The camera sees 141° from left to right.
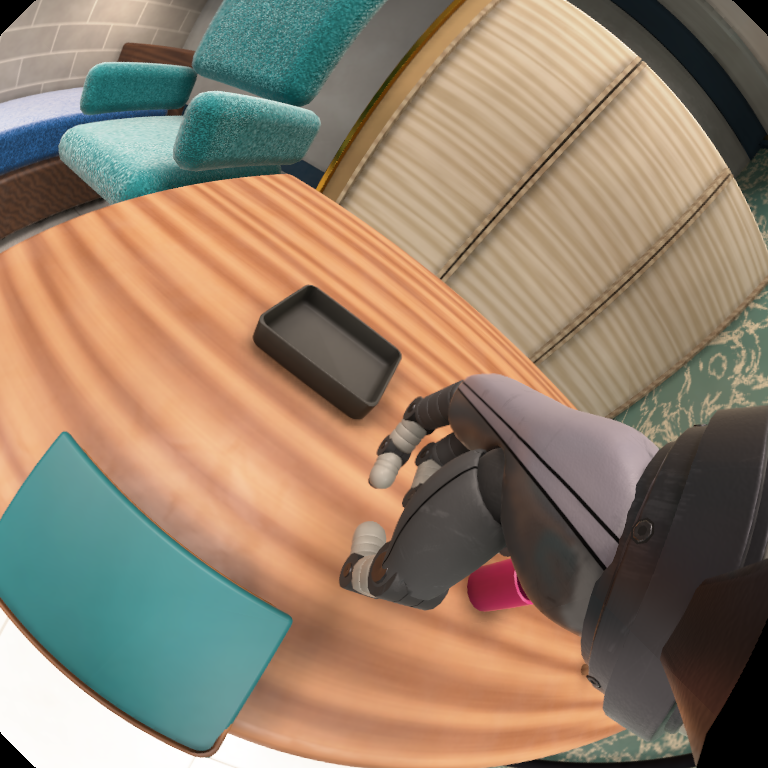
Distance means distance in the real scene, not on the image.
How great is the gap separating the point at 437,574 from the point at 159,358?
0.741ft

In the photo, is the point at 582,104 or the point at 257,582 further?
the point at 582,104

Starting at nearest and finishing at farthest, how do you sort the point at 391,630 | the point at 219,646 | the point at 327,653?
the point at 219,646 < the point at 327,653 < the point at 391,630

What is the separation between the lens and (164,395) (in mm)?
178

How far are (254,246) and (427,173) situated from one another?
811mm

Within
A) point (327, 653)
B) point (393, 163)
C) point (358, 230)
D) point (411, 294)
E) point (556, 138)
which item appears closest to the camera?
point (327, 653)

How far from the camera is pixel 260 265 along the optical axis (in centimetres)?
31.3

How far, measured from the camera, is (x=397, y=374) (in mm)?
333

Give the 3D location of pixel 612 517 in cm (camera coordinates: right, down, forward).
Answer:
(3.8, 2.2, 3.8)

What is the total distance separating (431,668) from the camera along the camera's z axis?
158 millimetres

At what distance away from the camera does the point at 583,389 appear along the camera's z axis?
1.12 metres

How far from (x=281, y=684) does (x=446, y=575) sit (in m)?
0.15

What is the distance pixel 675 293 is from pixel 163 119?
2.08m

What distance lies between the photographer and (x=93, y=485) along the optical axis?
0.270 feet

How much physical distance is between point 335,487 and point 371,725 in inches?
7.03

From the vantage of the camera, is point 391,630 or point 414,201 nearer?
point 391,630

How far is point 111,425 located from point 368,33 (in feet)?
7.47

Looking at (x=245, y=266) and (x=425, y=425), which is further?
(x=245, y=266)

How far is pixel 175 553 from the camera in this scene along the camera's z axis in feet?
0.29

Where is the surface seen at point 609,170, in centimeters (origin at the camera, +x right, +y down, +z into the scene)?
(71.6, -67.8, 64.2)

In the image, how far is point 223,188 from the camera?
0.37 meters

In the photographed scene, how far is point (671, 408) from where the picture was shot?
0.83m

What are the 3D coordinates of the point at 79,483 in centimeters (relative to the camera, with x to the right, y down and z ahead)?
(-12.3, 4.0, 7.9)
